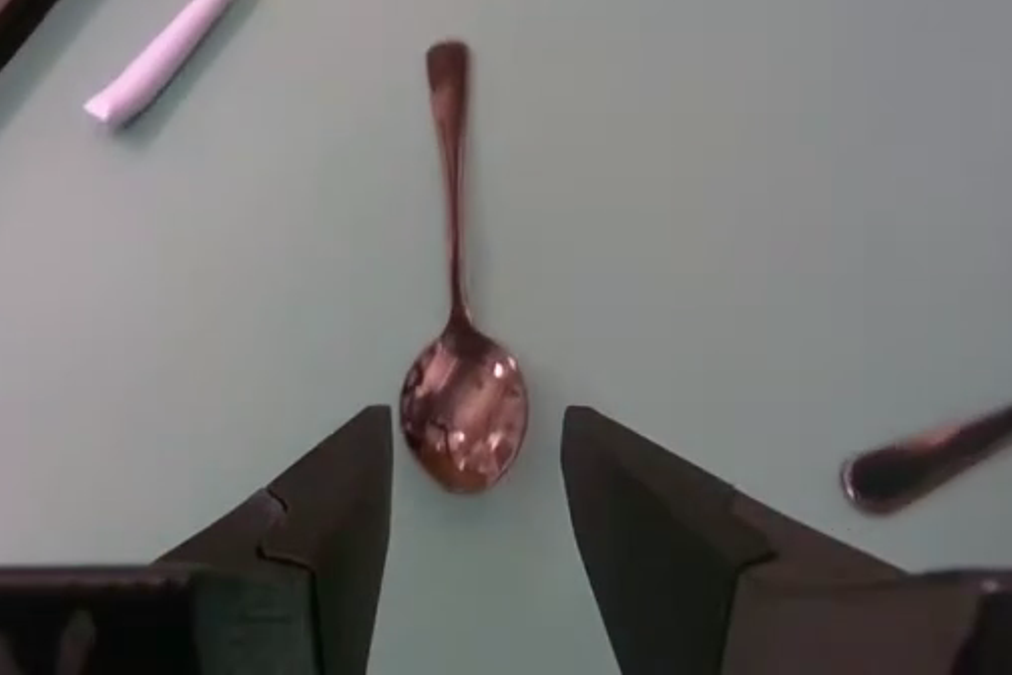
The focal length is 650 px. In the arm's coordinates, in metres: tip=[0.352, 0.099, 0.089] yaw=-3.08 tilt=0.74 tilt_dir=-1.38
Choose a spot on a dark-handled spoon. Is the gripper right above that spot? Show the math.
Dark-handled spoon: at (464, 400)
Spot straight below the gripper: (491, 494)
Gap right in the image ≈ -0.007 m
Gap up in the image ≈ 0.023 m
Image right, in the arm's axes = (cos(yaw), sin(yaw)) = (cos(-3.08), sin(-3.08)) = (-0.998, -0.062)
Image up, in the arm's axes = (-sin(yaw), cos(yaw)) = (0.062, -0.998)
Move = gap right · image right + gap up · image up = -0.007 · (-0.998, -0.062) + 0.023 · (0.062, -0.998) = (0.008, -0.023) m
Goal = tip + move = (0.352, 0.099) + (0.008, -0.023) = (0.360, 0.076) m
Distance to move = √(0.008² + (-0.023)²) = 0.024 m
Lined up (within 0.02 m)? 0.024 ≥ 0.02, so no
